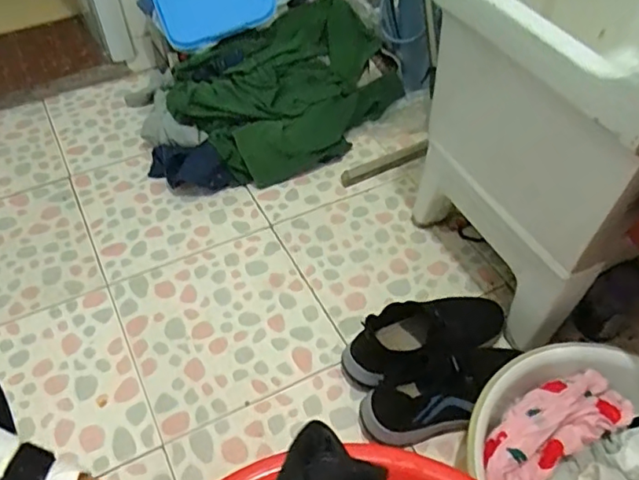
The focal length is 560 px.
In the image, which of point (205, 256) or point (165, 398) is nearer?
point (165, 398)

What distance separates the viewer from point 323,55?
118.7 centimetres

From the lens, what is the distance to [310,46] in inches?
45.85

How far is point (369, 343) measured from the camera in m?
0.78

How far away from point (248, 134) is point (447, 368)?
1.799 feet

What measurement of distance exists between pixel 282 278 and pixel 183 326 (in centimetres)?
17.7

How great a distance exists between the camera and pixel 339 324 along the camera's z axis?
86.7 cm

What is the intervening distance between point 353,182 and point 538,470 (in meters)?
0.61

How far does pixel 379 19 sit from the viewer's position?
1.24 meters

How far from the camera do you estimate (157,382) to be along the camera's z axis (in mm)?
798

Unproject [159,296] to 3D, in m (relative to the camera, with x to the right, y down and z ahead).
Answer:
(-0.258, 0.090, 0.894)

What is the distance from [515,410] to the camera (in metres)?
0.66

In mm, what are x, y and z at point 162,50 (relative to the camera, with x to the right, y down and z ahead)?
(-344, -413, 1214)

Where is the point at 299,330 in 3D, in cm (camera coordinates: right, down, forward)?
(-3.0, 14.0, 86.2)

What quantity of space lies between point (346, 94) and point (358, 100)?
28 mm

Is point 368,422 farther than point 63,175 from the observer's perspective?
No

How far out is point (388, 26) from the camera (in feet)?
4.02

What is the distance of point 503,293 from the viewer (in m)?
0.90

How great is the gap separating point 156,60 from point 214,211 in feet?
1.50

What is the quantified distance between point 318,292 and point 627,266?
451 mm

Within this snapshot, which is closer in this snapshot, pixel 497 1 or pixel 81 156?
pixel 497 1

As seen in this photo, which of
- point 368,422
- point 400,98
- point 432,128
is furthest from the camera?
point 400,98

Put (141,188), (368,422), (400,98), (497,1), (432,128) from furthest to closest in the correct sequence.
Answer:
(400,98) > (141,188) > (432,128) > (368,422) > (497,1)
